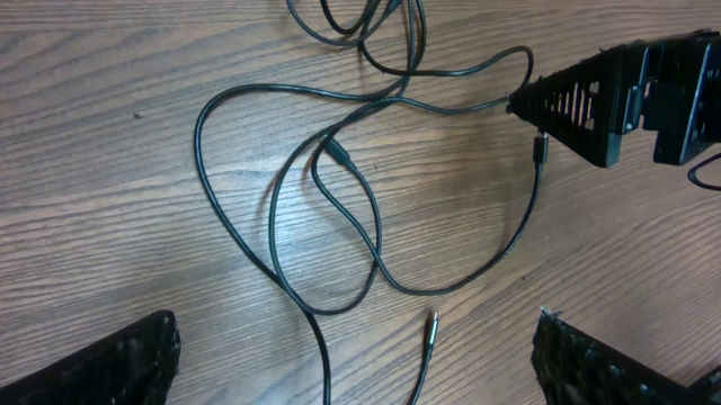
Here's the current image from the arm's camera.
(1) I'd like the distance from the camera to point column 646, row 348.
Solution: approx. 42.3 cm
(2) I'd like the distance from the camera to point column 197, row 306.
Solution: approx. 27.2 cm
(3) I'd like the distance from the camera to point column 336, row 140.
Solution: approx. 32.7 cm
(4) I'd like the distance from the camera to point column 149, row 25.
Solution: approx. 28.7 cm
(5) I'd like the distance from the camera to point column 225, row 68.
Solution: approx. 30.3 cm
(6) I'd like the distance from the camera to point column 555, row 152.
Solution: approx. 41.7 cm
